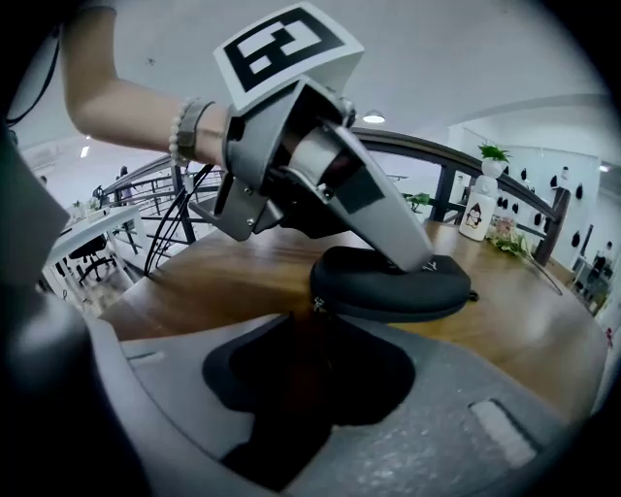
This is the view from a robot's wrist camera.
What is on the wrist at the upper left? a beaded bracelet and a watch-like band
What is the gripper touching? a black zippered case
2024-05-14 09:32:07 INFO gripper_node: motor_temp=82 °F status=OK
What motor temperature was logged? 82 °F
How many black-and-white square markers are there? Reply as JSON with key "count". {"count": 1}
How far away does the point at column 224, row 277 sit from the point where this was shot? 16.0 cm
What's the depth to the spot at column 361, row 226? 8.6 cm
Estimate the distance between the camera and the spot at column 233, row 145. 7.1 cm
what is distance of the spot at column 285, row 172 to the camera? 9.1 cm
